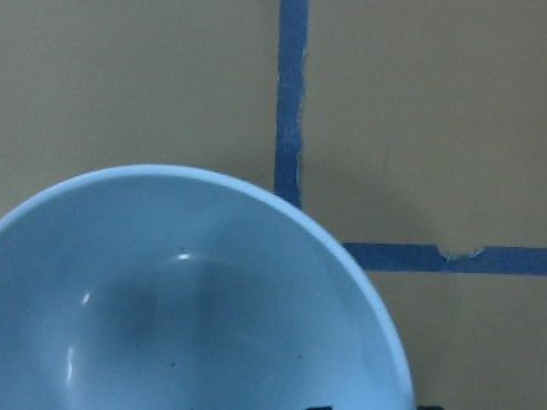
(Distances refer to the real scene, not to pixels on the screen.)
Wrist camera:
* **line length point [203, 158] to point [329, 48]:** 0.059 meters
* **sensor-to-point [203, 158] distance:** 0.218 meters
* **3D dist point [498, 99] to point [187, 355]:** 0.141 meters
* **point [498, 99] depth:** 0.209 meters
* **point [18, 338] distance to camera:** 0.191 meters
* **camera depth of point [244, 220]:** 0.192 meters
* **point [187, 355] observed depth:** 0.211 meters
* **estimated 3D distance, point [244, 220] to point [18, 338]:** 0.078 meters
